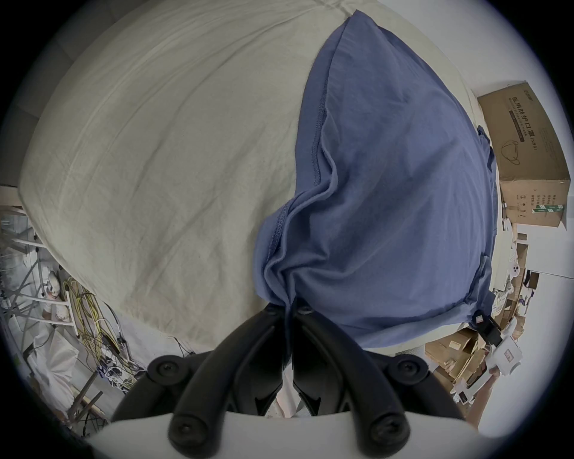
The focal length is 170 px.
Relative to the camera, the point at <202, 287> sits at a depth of 13 centimeters.
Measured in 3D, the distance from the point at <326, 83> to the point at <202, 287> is 22 centimeters.
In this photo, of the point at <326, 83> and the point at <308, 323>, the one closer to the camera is the point at <308, 323>.
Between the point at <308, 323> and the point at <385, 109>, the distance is 20 centimeters.
